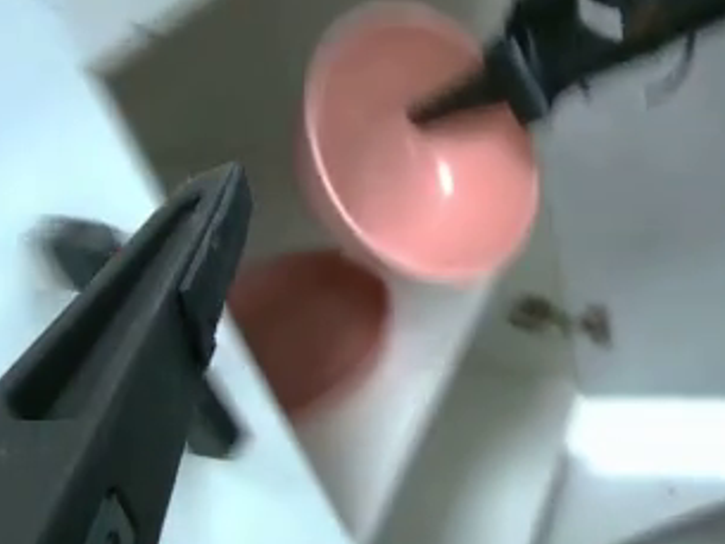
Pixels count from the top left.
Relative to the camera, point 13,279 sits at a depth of 9.0 in.
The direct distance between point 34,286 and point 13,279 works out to 0.3 in.
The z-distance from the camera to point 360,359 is 21.2 in.
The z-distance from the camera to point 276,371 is 21.4 in.
